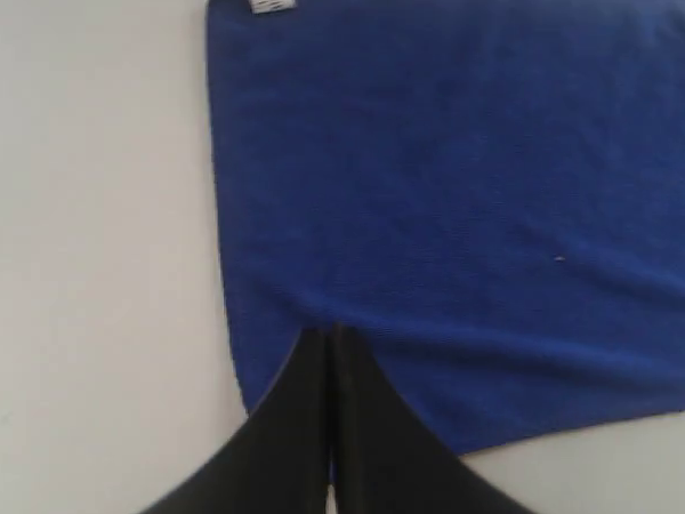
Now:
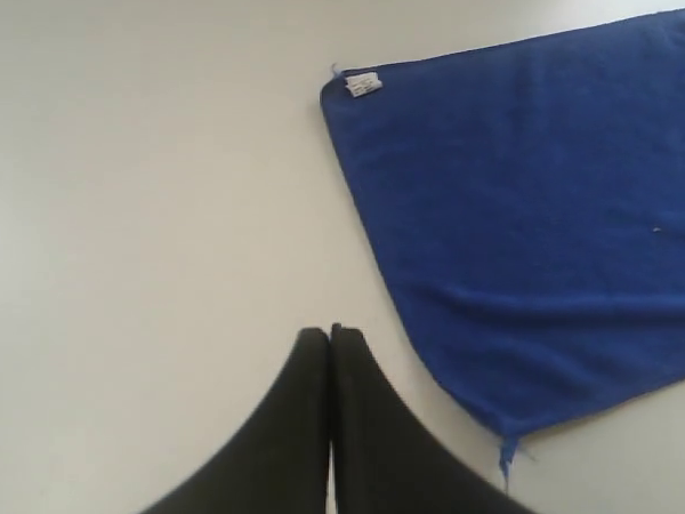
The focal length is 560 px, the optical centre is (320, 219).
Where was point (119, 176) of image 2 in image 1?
[140, 48]
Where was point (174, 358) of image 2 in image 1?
[187, 283]
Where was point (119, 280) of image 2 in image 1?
[130, 179]
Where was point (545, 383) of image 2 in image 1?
[579, 378]
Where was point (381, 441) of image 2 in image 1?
on the gripper
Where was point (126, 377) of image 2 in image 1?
[129, 296]
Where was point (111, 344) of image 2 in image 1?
[114, 254]
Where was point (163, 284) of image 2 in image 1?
[182, 194]
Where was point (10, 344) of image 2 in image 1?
out of view
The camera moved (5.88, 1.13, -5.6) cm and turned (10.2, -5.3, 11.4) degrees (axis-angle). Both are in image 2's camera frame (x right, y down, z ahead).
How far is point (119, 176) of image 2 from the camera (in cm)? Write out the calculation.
Same point in image 1: (140, 48)
Lens distortion: small
With the camera's turn undone = (140, 48) rotated by (-10.2, 5.3, -11.4) degrees = (181, 186)
Shift in x = 181 − 119 = 62 px
Pixels from centre = 181 − 320 = -139 px
Depth = (focal length × move right − pixels from centre × move ahead) ÷ shift = (560 × 5.88 − (-139) × (-5.6)) ÷ 62 = (3292.8 − 778.4) ÷ 62 = 2514.4 ÷ 62 = 40.6 cm
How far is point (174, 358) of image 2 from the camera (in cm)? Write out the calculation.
Same point in image 1: (187, 283)
Lens distortion: small
With the camera's turn undone = (187, 283) rotated by (-10.2, 5.3, -11.4) degrees = (262, 406)
Shift in x = 262 − 174 = 88 px
Pixels from centre = 262 − 320 = -58 px
Depth = (focal length × move right − pixels from centre × move ahead) ÷ shift = (560 × 5.88 − (-58) × (-5.6)) ÷ 88 = (3292.8 − 324.8) ÷ 88 = 2968 ÷ 88 = 33.7 cm
